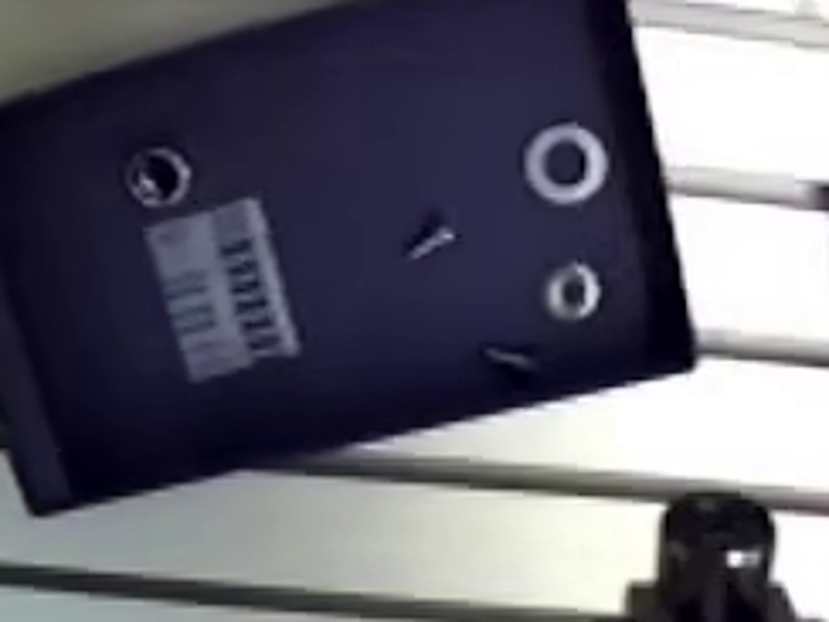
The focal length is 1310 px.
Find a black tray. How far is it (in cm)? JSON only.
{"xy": [368, 378], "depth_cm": 39.9}
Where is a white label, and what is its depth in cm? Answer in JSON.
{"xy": [225, 287], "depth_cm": 38.8}
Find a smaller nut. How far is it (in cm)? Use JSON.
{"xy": [572, 294], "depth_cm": 38.9}
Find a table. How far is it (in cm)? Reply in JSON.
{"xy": [402, 613], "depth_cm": 44.1}
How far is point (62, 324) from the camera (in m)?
0.392
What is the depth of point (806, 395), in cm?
40.8
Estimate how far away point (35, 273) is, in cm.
38.5
